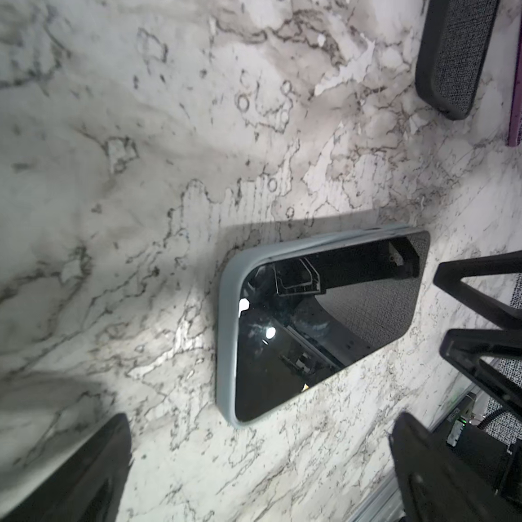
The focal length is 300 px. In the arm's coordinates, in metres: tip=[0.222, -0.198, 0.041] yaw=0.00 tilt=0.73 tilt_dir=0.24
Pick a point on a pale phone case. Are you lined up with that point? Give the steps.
Pale phone case: at (226, 310)
Going straight down, the gripper lands at: (196, 374)
Error right in the image ≈ 0.011 m
Error up in the image ≈ 0.025 m
Image right, in the arm's axes = (cos(yaw), sin(yaw)) = (cos(0.00), sin(0.00)) = (1.000, 0.000)
Image up, in the arm's axes = (-sin(yaw), cos(yaw)) = (0.000, 1.000)
Move = error right × image right + error up × image up = 0.011 × (1.000, 0.000) + 0.025 × (0.000, 1.000) = (0.011, 0.025) m
New position = tip + move = (0.222, -0.198) + (0.011, 0.025) = (0.233, -0.173) m
Length of the move = √(0.011² + 0.025²) = 0.027 m
Lined up (within 0.02 m)? 0.027 ≥ 0.02, so no
